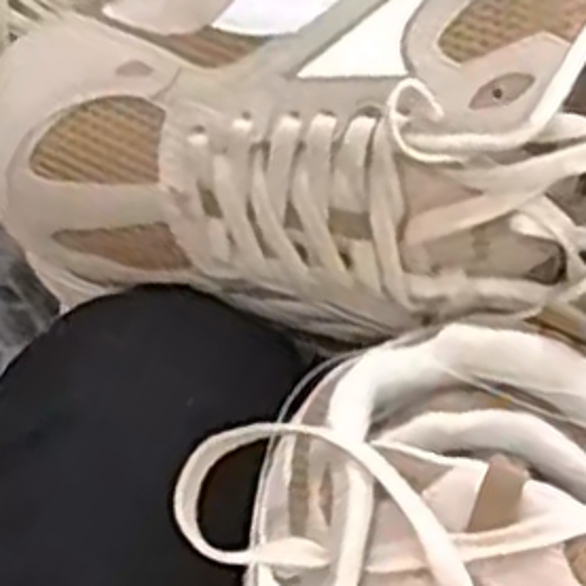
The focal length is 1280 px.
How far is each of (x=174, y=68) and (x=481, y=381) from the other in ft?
0.441

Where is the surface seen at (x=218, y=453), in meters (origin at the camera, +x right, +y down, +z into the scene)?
(-0.021, 0.046, 0.368)

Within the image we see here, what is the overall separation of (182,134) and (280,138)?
1.34 inches

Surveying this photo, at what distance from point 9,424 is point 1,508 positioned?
1.08 inches

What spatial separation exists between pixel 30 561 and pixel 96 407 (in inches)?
2.09

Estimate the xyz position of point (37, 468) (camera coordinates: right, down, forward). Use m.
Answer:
(-0.082, 0.057, 0.416)

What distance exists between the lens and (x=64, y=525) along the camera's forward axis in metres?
0.413

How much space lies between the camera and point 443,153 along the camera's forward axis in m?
0.360

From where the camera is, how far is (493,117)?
35.7cm

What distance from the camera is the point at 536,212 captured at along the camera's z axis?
0.367 metres

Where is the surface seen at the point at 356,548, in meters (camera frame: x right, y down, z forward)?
(0.017, 0.068, 0.337)

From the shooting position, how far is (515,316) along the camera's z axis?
0.382m

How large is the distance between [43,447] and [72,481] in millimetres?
15

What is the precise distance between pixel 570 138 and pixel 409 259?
0.060 m

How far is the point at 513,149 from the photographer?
0.363 metres

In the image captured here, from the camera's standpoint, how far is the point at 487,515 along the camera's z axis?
1.067ft

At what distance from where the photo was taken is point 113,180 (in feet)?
1.391

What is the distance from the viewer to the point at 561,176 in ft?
1.201
